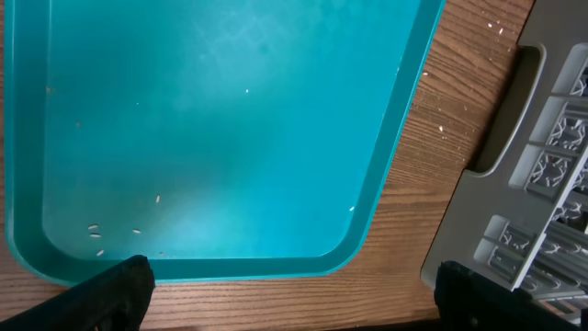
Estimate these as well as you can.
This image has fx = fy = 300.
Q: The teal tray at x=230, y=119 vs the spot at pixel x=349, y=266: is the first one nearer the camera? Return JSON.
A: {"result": true}
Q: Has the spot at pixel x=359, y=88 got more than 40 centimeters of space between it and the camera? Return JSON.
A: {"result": false}
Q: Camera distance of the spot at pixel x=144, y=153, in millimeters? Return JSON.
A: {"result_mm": 228}
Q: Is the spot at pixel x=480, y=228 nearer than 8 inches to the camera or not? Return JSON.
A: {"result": false}
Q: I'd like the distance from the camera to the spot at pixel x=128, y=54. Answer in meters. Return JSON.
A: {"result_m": 0.203}
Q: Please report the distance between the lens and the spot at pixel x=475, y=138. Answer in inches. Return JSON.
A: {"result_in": 14.5}
